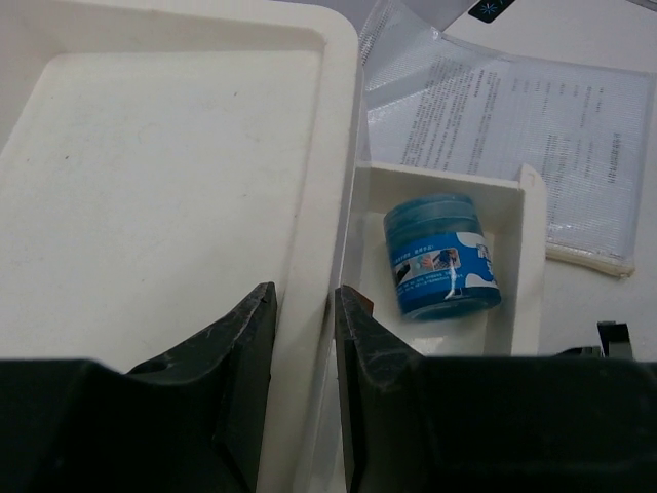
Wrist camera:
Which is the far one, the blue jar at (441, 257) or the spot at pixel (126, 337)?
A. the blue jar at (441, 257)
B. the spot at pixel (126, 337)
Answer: A
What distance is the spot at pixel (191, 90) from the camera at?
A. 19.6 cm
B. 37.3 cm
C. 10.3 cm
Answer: A
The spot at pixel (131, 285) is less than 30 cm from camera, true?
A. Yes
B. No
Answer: A
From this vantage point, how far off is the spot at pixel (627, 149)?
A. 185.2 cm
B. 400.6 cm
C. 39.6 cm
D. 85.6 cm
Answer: C
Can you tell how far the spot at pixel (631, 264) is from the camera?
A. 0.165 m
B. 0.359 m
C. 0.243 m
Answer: B
